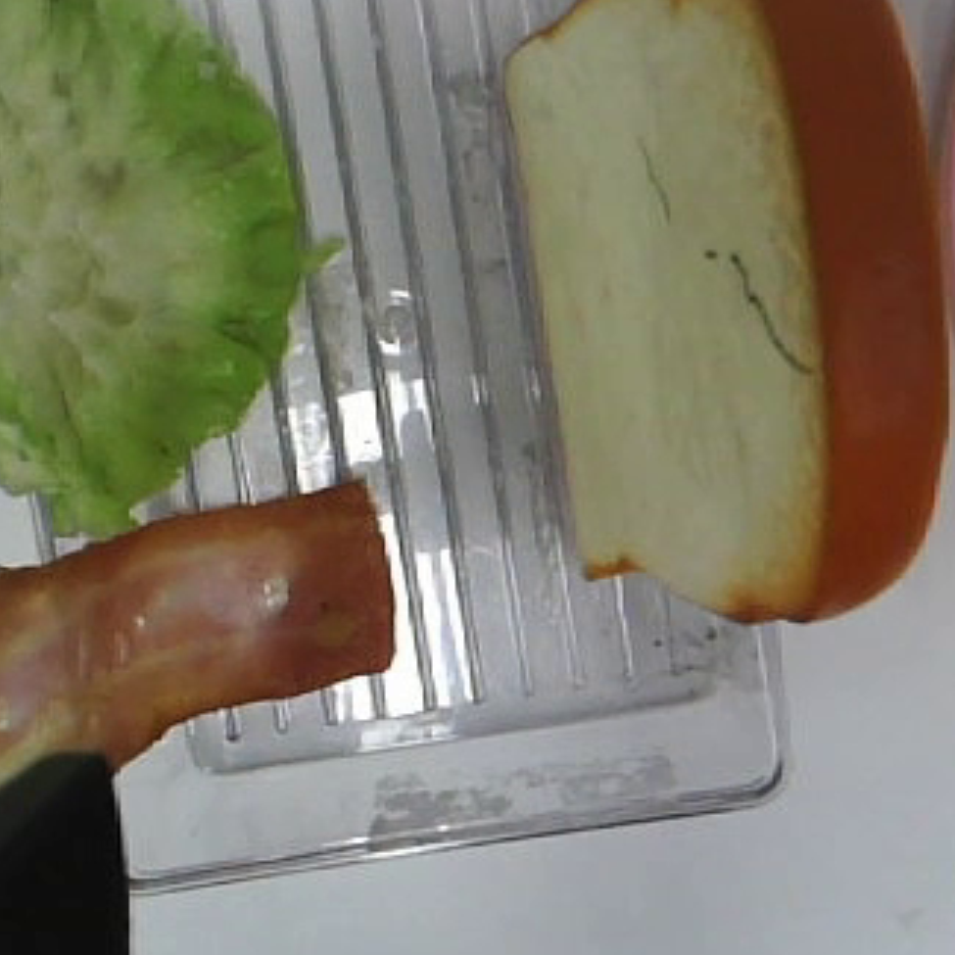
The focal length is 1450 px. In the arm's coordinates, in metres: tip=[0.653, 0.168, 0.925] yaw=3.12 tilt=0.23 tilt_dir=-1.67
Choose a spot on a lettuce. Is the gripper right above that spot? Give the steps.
Lettuce: pixel (69, 239)
Spot straight below the gripper: (512, 497)
Gap right in the picture ≈ -0.086 m
Gap up in the picture ≈ 0.053 m
Picture right, in the arm's axes = (cos(yaw), sin(yaw)) = (cos(3.12), sin(3.12)) = (-1.000, 0.022)
Picture up, in the arm's axes = (-sin(yaw), cos(yaw)) = (-0.022, -1.000)
Move = gap right · picture right + gap up · picture up = -0.086 · (-1.000, 0.022) + 0.053 · (-0.022, -1.000) = (0.085, -0.055) m
Target = tip + move = (0.653, 0.168) + (0.085, -0.055) = (0.738, 0.113) m
Distance to move = √(0.085² + (-0.055)²) = 0.101 m
Lined up (within 0.02 m)? 0.101 ≥ 0.02, so no
